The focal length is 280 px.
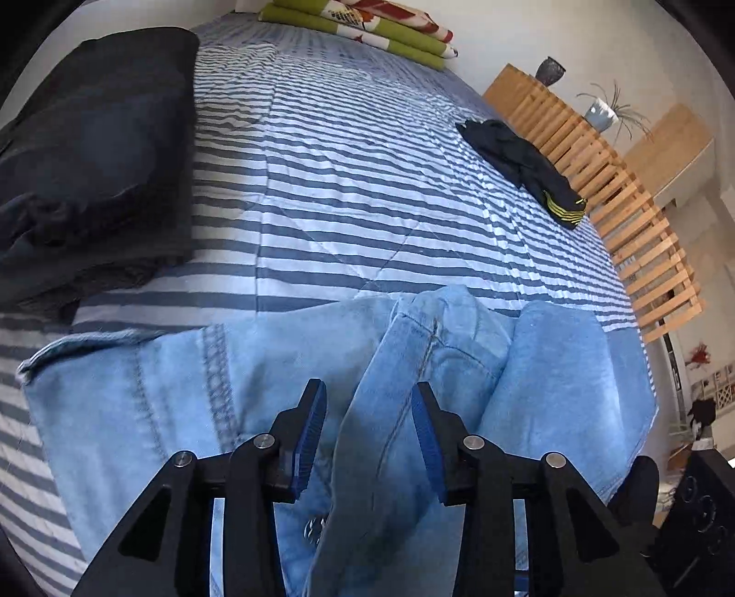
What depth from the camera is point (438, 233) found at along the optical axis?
10.82 inches

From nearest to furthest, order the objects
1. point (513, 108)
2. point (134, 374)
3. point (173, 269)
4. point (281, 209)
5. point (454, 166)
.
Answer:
point (134, 374) < point (173, 269) < point (281, 209) < point (454, 166) < point (513, 108)

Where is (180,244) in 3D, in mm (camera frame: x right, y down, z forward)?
(-118, -42, 146)

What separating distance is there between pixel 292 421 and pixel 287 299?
102 mm

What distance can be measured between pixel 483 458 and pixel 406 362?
98 millimetres

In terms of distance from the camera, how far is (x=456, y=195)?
12.83 inches

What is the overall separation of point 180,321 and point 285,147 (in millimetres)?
206

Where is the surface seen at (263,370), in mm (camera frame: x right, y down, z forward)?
(-54, 31, 137)

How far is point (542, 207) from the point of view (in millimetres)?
475

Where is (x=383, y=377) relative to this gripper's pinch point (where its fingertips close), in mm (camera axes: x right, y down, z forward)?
(9, 3, 27)

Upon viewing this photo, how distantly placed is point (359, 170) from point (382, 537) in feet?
1.016

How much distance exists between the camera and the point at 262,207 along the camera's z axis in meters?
0.202

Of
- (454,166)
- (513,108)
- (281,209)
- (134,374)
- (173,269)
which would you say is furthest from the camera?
(513,108)

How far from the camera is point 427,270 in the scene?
0.787 feet

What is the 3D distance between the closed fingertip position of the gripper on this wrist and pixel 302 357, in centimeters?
4.1

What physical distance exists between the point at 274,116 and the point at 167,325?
0.915ft

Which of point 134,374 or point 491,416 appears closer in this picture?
point 134,374

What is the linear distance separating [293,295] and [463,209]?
0.791 ft

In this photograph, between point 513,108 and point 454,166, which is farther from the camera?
point 513,108

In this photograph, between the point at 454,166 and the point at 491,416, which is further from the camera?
the point at 454,166

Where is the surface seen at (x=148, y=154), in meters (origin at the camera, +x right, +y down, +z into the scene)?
(-0.130, -0.093, 0.109)

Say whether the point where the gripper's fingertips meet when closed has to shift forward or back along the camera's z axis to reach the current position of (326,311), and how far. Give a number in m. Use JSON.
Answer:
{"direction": "forward", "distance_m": 0.036}

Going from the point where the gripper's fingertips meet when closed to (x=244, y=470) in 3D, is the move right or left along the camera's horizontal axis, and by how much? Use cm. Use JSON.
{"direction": "left", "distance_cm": 3.4}

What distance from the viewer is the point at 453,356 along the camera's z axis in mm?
184

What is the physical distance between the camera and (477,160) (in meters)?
0.430

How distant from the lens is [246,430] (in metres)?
0.124

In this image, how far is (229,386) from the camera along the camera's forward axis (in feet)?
0.421
